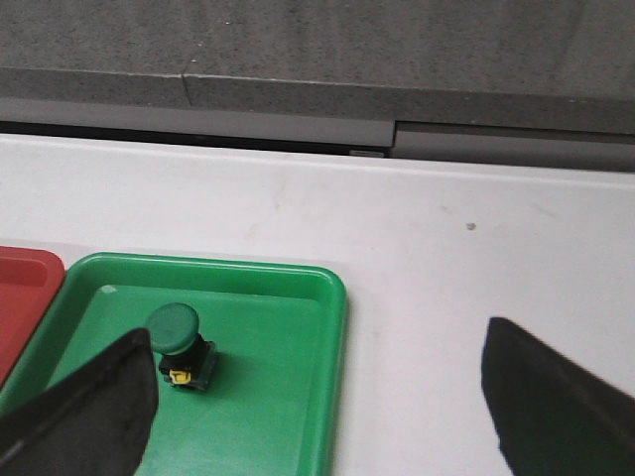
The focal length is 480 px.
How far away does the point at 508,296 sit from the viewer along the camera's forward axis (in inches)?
16.90

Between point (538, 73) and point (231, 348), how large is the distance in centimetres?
39.2

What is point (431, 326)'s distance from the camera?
41.2cm

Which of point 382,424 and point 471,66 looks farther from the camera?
point 471,66

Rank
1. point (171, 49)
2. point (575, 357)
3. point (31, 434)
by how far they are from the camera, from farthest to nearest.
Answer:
point (171, 49) > point (575, 357) > point (31, 434)

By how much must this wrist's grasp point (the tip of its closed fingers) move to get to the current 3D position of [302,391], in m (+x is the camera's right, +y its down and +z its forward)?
(-0.016, 0.096, 0.265)

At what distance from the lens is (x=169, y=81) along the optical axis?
51.9 cm

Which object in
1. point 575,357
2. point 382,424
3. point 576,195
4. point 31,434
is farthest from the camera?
point 576,195

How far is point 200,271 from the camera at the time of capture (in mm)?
431

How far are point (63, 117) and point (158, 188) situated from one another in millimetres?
182

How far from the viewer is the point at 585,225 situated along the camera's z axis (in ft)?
1.560

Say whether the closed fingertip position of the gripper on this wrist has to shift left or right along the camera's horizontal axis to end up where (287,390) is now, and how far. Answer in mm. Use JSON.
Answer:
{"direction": "left", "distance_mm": 27}

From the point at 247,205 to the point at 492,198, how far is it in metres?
0.256

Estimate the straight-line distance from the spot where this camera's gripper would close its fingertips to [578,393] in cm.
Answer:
5.6

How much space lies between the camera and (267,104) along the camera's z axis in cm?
51.5

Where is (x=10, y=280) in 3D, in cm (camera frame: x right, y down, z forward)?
(-28.8, 4.9, 45.5)

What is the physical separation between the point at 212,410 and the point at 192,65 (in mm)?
347

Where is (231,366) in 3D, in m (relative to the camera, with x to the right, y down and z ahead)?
(-0.073, 0.113, 0.397)

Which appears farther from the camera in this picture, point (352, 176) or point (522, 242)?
point (352, 176)

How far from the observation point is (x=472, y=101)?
477mm

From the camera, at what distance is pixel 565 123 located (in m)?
0.480

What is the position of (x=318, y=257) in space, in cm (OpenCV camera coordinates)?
(-0.2, 2.8, 46.2)

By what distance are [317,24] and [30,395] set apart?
463 millimetres

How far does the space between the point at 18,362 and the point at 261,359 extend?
18.2 centimetres

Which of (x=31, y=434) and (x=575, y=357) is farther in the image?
(x=575, y=357)

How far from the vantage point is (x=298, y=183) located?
1.741 ft

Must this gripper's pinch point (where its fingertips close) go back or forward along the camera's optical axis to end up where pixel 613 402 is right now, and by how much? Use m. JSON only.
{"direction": "back", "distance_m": 0.039}
